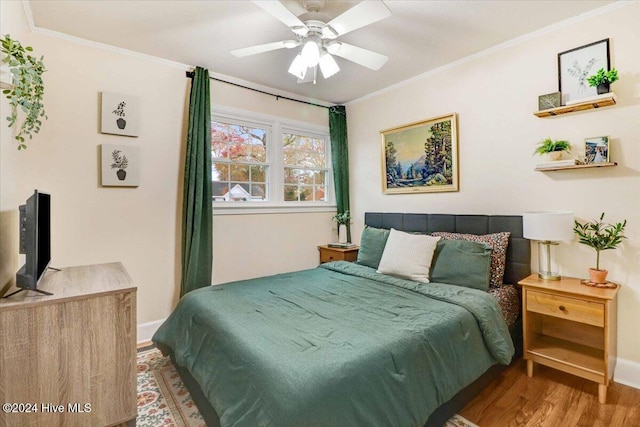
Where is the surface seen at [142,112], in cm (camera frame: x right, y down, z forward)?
(-168, -96, 291)

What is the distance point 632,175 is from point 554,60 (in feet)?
3.46

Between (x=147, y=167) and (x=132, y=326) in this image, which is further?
(x=147, y=167)

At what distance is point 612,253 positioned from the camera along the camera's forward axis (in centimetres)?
222

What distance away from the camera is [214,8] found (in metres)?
2.17

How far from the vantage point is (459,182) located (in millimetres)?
3113

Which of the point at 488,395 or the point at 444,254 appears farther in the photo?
the point at 444,254

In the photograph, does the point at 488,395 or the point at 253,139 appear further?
the point at 253,139

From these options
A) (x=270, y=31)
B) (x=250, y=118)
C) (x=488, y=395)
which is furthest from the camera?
(x=250, y=118)

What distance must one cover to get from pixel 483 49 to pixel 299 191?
249 centimetres

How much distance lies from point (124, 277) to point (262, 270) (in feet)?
6.43

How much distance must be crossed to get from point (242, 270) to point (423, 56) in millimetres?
2914

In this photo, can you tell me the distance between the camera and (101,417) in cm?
150

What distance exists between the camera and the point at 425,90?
3.36 metres

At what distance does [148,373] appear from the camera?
2.28 metres

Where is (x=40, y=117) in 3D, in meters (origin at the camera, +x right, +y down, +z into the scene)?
(-2.21, -0.76, 2.43)

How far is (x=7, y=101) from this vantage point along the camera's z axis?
1746 mm

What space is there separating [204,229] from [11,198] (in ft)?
4.64

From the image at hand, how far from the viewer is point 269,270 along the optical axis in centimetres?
372

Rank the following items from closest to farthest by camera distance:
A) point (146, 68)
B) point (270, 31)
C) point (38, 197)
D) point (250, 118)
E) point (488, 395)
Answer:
point (38, 197), point (488, 395), point (270, 31), point (146, 68), point (250, 118)

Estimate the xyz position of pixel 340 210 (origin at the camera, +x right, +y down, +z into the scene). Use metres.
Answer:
(0.28, -0.04, 4.23)

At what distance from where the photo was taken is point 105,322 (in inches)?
59.1

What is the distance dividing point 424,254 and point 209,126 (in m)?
2.42
